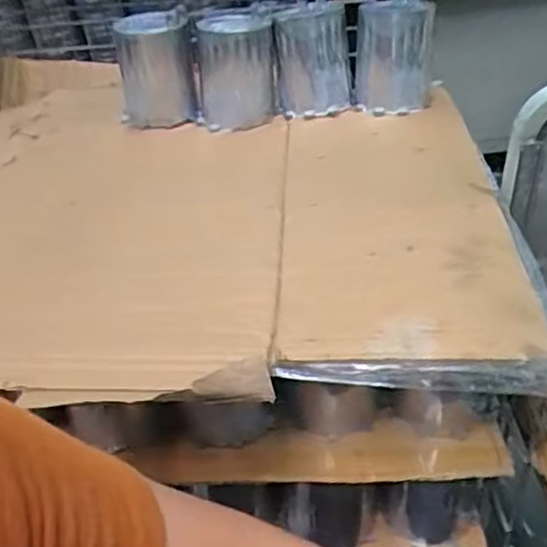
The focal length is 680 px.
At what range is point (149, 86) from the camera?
811 millimetres

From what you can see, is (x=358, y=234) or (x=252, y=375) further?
(x=358, y=234)

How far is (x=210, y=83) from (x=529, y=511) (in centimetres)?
100.7

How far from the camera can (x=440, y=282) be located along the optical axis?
554 mm

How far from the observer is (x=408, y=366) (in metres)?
0.484

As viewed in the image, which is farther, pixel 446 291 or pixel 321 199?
pixel 321 199

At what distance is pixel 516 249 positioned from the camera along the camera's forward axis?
1.888ft

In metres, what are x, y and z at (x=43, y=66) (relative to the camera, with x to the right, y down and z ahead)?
(-0.473, -0.425, 1.400)

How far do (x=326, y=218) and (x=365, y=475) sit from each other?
0.236 m

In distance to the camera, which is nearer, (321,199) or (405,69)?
(321,199)

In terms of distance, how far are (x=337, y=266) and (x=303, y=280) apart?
1.27 inches

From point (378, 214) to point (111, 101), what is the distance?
1.450ft

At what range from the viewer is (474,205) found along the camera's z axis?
642mm

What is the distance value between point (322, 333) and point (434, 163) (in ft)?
0.925

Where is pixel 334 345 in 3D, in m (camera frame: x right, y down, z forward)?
(0.045, 0.053, 0.504)

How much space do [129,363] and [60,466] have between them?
0.222 m

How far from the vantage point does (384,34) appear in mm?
745

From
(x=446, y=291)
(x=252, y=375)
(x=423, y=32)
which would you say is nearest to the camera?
(x=252, y=375)

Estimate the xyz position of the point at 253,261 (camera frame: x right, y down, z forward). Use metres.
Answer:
(-0.018, -0.010, 0.602)

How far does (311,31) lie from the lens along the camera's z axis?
0.754 m

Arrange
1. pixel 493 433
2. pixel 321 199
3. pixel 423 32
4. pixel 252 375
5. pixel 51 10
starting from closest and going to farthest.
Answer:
pixel 252 375 → pixel 493 433 → pixel 321 199 → pixel 423 32 → pixel 51 10

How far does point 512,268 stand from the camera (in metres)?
0.557

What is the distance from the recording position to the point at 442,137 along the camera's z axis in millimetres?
756
